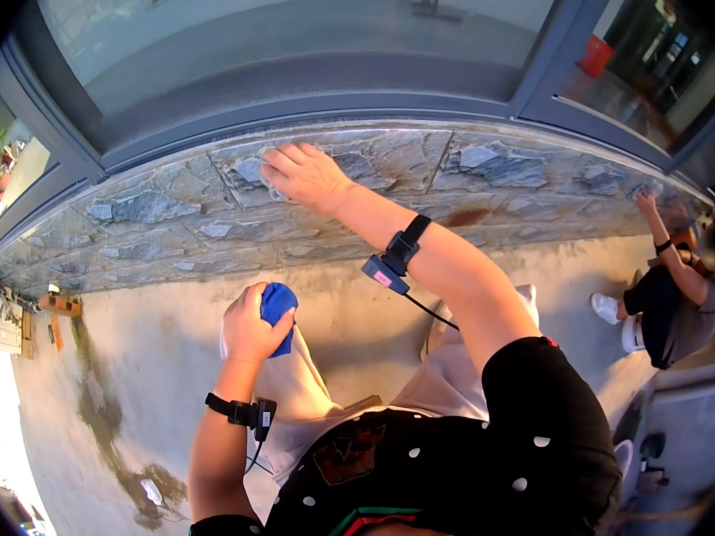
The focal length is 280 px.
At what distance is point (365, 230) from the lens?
14.82 inches

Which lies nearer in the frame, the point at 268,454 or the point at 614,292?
the point at 268,454

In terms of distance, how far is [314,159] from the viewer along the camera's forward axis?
0.366 metres

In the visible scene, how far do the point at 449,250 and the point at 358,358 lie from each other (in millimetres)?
639

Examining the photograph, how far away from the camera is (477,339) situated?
0.917 ft

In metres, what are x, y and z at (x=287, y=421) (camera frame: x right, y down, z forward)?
(-0.118, 0.256, 0.400)

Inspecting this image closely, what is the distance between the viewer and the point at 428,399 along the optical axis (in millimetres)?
480

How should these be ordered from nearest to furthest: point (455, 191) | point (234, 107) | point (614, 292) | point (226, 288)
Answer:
point (234, 107)
point (455, 191)
point (226, 288)
point (614, 292)

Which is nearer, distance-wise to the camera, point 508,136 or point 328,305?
point 508,136

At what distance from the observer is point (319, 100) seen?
0.345 meters

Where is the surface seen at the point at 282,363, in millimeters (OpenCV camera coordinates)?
(-127, 162, 437)

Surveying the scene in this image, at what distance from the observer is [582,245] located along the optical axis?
1036 mm

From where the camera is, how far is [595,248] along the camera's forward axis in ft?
3.414

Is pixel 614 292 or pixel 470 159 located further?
pixel 614 292

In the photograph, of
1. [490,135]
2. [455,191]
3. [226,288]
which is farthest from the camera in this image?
[226,288]

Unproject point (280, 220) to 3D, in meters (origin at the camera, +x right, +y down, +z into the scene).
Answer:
(-0.177, -0.110, 0.614)

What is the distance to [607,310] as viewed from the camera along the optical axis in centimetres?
91.6

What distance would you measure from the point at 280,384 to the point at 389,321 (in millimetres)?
527

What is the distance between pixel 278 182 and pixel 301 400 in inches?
14.23

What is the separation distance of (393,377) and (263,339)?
58.0 centimetres

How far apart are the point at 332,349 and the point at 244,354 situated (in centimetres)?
51.8

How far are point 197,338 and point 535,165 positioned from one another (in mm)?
1132

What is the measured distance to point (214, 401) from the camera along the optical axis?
1.084ft
